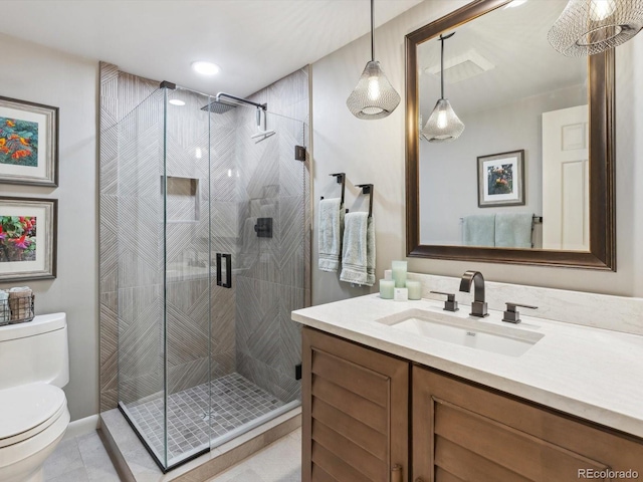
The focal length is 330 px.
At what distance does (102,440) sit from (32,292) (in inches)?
39.1

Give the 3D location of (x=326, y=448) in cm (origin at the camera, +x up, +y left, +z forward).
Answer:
(-77, -2, 121)

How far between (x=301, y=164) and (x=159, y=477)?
1.93 m

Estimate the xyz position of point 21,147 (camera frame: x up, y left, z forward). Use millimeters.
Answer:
(546, 1743, 1894)

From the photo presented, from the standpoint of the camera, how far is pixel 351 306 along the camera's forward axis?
1.46 m

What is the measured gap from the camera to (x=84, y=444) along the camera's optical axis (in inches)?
77.7

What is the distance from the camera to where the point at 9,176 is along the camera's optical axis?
1.85 meters

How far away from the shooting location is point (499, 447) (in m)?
0.77

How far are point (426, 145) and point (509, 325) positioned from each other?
0.92 meters

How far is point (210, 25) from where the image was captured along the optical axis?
179 centimetres

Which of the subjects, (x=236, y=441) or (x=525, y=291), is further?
(x=236, y=441)

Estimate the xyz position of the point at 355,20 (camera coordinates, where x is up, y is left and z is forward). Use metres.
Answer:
(1.19, -0.18, 1.76)

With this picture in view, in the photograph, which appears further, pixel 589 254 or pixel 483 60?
pixel 483 60

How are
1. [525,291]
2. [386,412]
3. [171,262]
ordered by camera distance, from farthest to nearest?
[171,262] → [525,291] → [386,412]

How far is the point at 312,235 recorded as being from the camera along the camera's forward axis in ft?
7.45

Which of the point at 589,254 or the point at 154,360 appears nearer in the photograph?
the point at 589,254

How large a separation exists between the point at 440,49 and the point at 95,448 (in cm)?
291

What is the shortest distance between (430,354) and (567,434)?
12.6 inches

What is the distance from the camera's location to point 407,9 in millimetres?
1680

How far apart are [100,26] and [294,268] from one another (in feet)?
5.87

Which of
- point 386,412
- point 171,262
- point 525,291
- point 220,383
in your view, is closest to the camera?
point 386,412

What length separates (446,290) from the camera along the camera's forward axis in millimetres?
1517

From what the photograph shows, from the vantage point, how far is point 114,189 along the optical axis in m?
2.21
